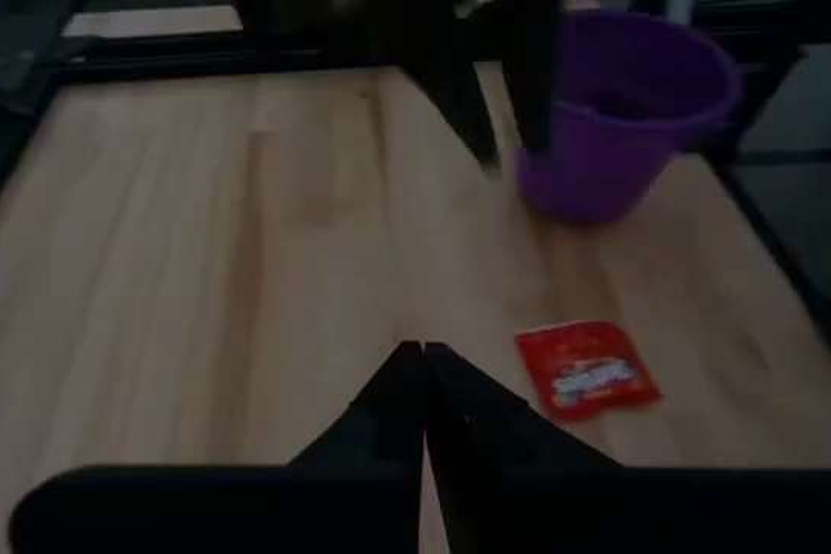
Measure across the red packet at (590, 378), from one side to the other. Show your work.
Actual size ≈ 6.9 cm
Opposite edges: (577, 323), (598, 411)
Apparent size = sqrt((598 - 577)^2 + (411 - 323)^2) = 90 px
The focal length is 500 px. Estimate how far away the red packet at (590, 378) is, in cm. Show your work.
Depth = focal length * actual size / apparent size = 500 * 6.9 / 90 = 38.3 cm
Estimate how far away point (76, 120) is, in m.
0.562
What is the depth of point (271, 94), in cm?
58.4
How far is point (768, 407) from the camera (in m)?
0.351
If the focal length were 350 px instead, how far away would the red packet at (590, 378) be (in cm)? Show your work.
Depth = focal length * actual size / apparent size = 350 * 6.9 / 90 = 26.8 cm
